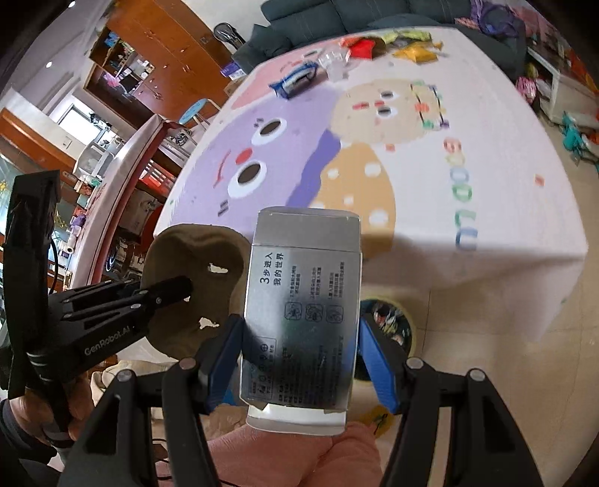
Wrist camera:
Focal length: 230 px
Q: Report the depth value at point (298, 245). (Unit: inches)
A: Approximately 5.0 inches.
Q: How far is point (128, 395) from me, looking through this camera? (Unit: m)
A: Approximately 0.052 metres.
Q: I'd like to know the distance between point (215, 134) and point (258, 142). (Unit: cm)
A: Approximately 18.6 centimetres.
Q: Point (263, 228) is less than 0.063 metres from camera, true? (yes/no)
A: No.
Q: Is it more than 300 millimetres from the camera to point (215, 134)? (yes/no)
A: Yes.
